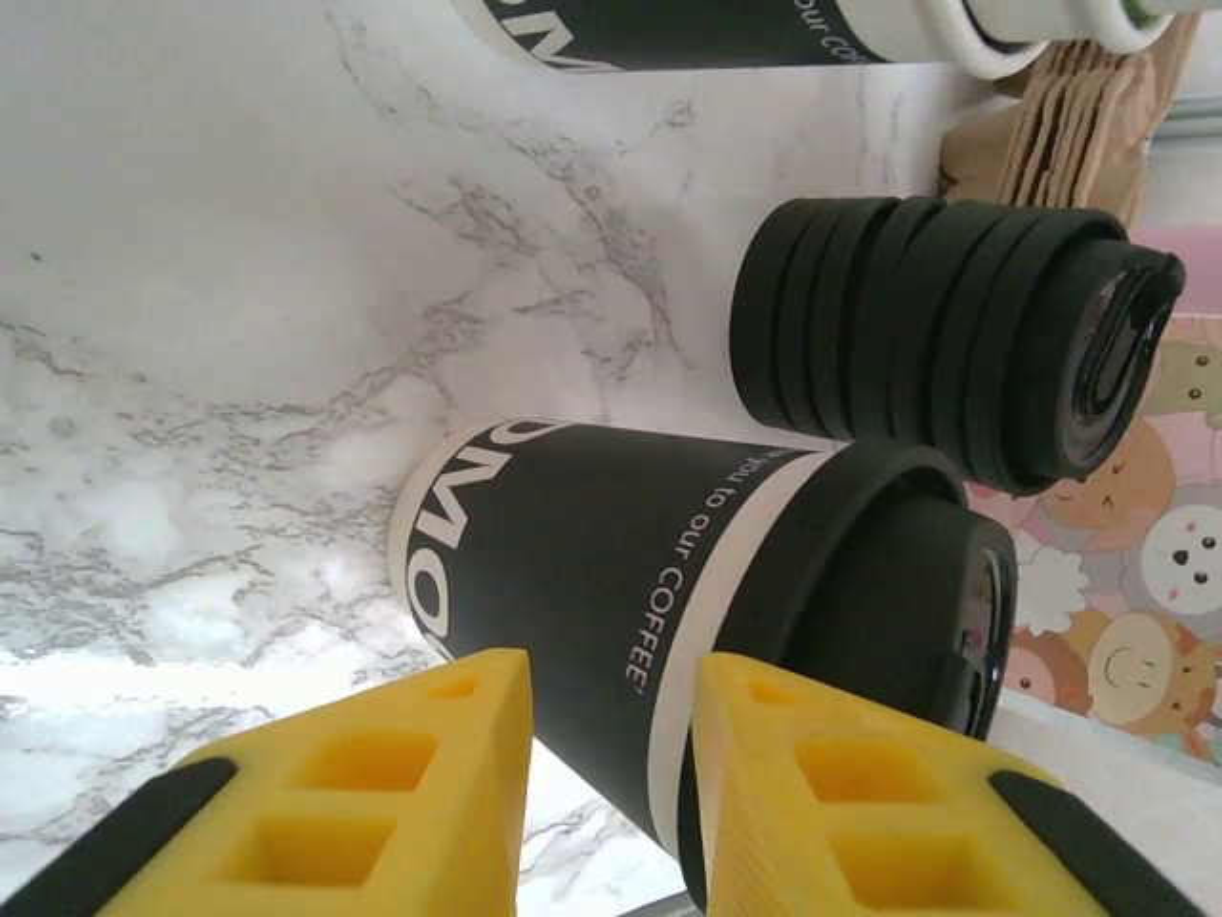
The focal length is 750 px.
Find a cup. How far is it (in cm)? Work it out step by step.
Pixel: (621, 554)
Edge pixels: (556, 752), (847, 447)
Span in the image = √((847 − 556)² + (752 − 447)²) = 422 px
True span ≈ 7.3 cm
Distance from the camera = focal length × true span ÷ span in the image = 750 × 7.3 ÷ 422 = 13.0 cm
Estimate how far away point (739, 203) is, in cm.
25.6
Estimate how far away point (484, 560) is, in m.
0.149
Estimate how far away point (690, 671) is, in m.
0.106
